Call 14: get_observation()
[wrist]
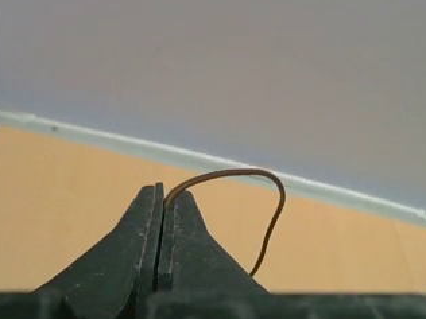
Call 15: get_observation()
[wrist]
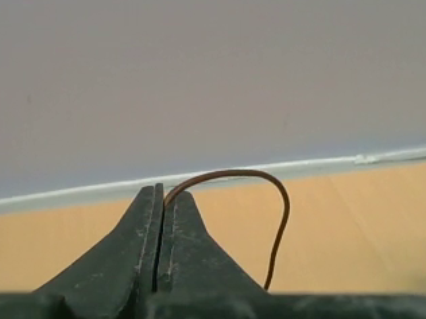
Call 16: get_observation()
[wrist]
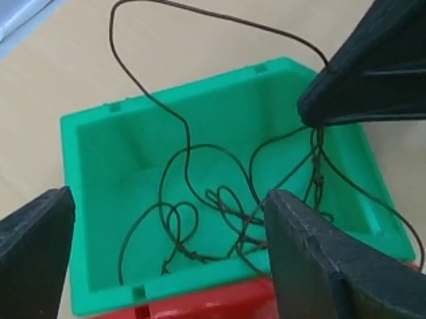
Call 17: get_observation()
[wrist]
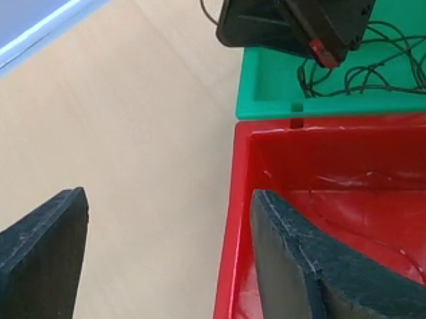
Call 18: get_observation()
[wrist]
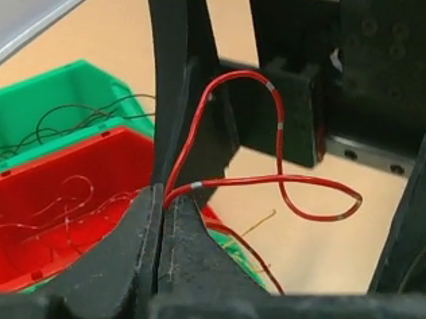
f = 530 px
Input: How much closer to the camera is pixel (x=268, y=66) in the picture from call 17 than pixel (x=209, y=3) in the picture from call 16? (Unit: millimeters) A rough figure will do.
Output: 107
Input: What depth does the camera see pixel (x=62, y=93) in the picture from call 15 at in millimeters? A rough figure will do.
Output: 578
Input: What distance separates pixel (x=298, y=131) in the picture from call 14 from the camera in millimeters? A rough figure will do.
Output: 646
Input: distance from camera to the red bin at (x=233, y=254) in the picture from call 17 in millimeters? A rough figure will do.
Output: 273
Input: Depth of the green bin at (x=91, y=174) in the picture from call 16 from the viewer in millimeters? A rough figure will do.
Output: 311
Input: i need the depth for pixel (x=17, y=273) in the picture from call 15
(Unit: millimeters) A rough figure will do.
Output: 538
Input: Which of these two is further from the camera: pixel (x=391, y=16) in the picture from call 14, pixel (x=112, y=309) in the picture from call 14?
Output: pixel (x=391, y=16) in the picture from call 14
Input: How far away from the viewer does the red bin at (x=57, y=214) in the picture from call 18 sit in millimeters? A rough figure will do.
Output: 466
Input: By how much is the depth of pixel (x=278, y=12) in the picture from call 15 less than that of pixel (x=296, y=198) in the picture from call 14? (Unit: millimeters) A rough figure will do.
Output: 89
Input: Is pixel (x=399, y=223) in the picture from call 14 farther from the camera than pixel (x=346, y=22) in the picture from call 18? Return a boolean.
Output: True
